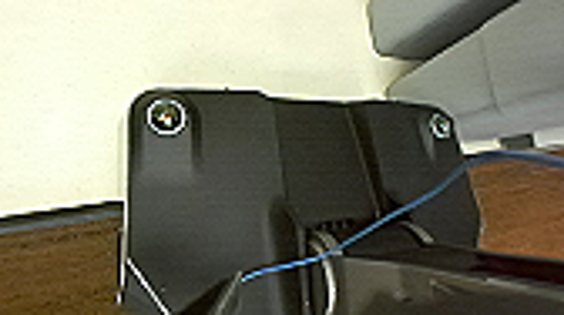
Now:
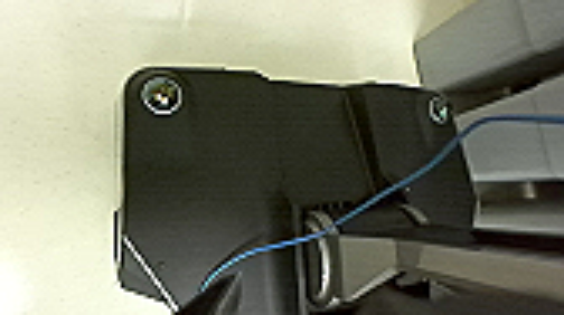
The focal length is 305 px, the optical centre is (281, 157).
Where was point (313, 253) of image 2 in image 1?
[317, 276]
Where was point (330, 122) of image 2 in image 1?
[333, 139]
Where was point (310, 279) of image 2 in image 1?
[315, 305]
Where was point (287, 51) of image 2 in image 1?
[289, 67]
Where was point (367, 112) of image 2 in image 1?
[370, 129]
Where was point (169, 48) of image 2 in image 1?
[173, 65]
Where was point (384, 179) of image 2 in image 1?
[388, 197]
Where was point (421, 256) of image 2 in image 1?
[426, 282]
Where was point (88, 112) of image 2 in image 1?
[92, 129]
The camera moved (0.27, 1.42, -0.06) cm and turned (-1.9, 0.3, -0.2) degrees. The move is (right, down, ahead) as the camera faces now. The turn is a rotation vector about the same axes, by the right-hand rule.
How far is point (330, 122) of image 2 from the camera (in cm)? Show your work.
Match in image 1: (333, 139)
Lens distortion: small
With the camera's turn undone = (333, 139) rotated by (1.9, -0.3, 0.2) degrees = (332, 129)
Parallax in y = 129 - 122 = 7 px, too small to triangulate
Depth: about 58.0 cm
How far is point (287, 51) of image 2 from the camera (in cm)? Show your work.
Match in image 1: (289, 67)
Lens distortion: small
With the camera's turn undone = (289, 67) rotated by (1.9, -0.3, 0.2) degrees = (288, 56)
Parallax in y = 56 - 51 = 5 px, too small to triangulate
Depth: about 86.6 cm
